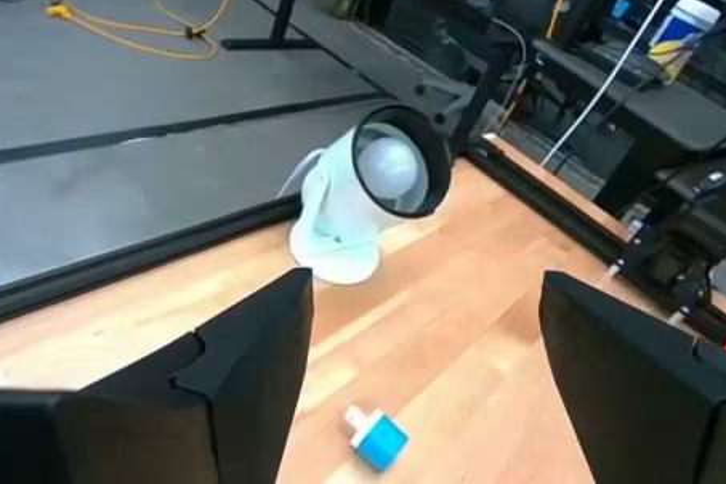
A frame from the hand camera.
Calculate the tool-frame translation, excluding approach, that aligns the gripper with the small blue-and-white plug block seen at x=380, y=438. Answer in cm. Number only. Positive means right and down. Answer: (-0.8, 25.1)
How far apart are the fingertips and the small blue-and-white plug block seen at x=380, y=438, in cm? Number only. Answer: 33.0
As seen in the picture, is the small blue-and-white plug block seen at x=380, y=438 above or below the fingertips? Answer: below
